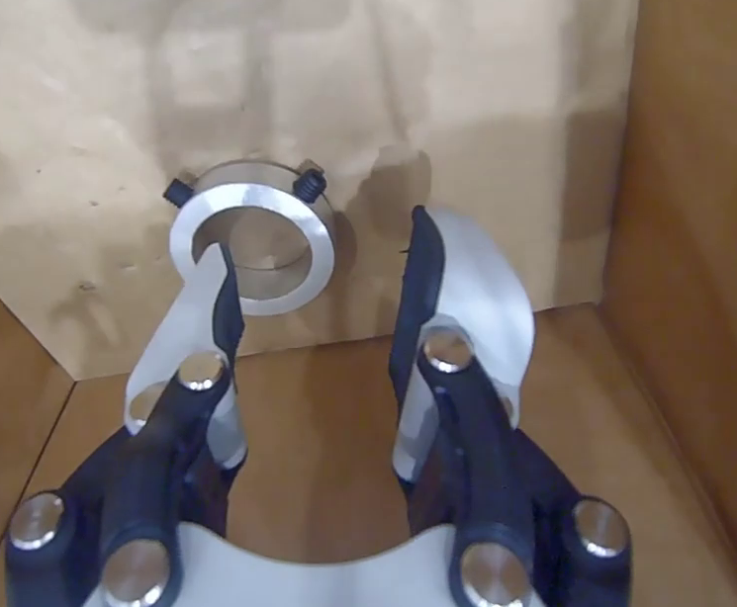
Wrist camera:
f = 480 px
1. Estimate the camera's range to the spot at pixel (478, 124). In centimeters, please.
12.6 cm
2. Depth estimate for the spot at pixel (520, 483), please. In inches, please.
2.8 in
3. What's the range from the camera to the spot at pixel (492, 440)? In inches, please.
3.0 in
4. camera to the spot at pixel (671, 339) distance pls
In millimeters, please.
133 mm
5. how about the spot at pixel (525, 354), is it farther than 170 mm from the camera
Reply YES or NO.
NO
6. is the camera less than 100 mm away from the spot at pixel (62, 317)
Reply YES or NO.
NO
